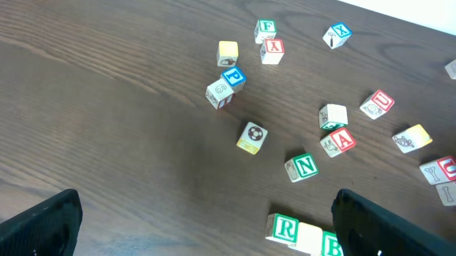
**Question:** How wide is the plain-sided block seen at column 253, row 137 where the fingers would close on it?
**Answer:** 1.1 in.

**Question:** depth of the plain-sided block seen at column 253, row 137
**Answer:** 13.9 in.

